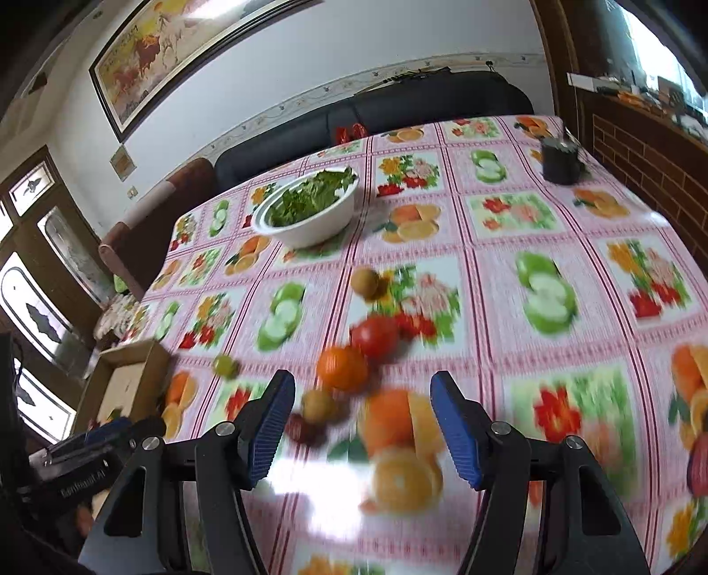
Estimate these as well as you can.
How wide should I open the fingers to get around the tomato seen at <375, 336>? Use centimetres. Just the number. 3.4
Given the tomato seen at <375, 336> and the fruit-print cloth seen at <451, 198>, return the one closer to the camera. tomato
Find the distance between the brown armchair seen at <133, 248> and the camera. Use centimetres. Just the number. 101.9
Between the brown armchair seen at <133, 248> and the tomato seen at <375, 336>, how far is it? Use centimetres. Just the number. 148.0
